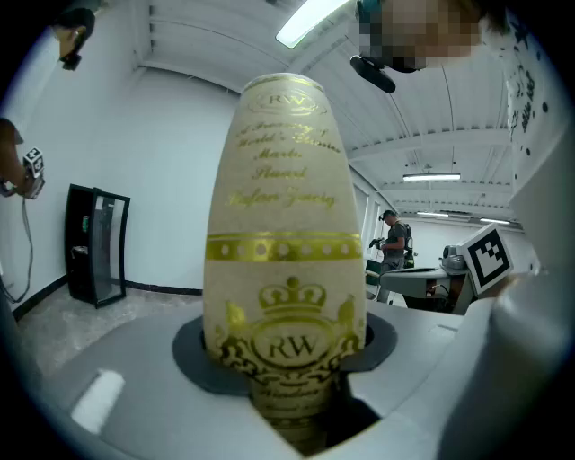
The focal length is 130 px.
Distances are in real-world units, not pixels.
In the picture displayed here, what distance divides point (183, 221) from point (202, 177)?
515 millimetres

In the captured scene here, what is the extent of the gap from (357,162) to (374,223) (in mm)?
2122

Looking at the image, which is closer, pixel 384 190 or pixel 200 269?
pixel 200 269

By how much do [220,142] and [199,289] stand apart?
1.75 metres

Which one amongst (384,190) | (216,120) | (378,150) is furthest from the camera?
(384,190)

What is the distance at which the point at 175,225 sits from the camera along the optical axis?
3.877 ft

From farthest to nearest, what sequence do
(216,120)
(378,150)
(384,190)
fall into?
(384,190) → (378,150) → (216,120)

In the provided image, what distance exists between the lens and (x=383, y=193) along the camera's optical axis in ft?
11.25

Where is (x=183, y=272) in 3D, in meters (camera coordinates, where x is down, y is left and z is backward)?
(0.518, 1.148, -1.251)

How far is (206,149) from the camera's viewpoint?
125.9 cm

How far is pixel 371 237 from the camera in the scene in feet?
12.17

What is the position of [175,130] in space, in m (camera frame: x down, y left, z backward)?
(-1.039, 1.204, -1.030)

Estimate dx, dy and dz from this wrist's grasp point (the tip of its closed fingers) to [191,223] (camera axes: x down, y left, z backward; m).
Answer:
(-0.087, 1.024, -1.165)

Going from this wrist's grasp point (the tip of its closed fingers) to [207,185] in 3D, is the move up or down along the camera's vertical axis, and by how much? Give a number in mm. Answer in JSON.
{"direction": "up", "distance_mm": 503}

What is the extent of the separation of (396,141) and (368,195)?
6.607 ft

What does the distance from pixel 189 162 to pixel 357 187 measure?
3.36 m

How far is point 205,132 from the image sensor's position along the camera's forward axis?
1.22 meters

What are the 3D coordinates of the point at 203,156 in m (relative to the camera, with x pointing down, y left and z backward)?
(-0.769, 0.917, -1.257)

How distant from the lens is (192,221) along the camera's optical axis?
1.28m

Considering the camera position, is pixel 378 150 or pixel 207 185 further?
pixel 378 150

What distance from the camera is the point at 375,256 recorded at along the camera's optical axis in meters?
3.82

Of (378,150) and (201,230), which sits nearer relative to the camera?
(201,230)

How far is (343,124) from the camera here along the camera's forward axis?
169.1cm

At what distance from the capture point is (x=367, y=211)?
138.14 inches

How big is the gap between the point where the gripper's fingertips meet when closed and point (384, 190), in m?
4.30

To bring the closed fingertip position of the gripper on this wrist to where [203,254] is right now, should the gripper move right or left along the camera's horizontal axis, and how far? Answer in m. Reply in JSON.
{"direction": "left", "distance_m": 0.945}

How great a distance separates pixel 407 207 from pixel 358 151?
3.54 metres
